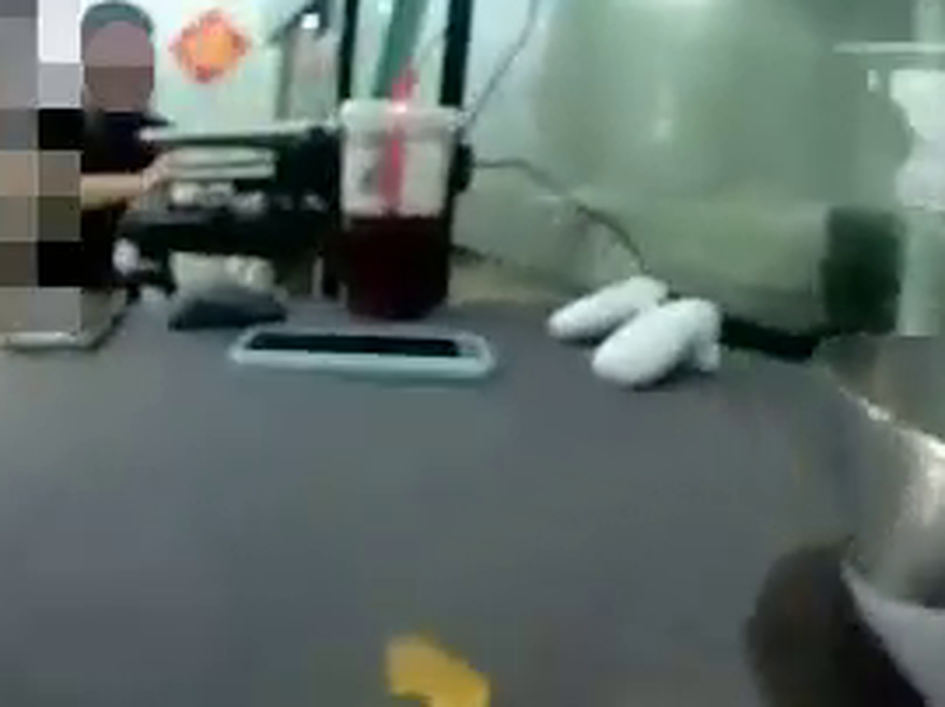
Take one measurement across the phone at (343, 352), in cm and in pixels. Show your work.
Real size ≈ 17.2 cm
Edge pixels: (232, 350), (491, 356)
Size in pixels = sqrt((491 - 232)^2 + (356 - 350)^2) = 259 px
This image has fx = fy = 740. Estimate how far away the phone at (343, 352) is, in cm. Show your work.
Distance = focal length * real size / size in pixels = 740 * 17.2 / 259 = 49.1 cm
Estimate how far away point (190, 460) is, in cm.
29.9
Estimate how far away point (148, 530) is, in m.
0.237
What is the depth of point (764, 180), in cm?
76.2
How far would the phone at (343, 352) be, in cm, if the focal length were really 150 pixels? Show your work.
Distance = focal length * real size / size in pixels = 150 * 17.2 / 259 = 10.0 cm
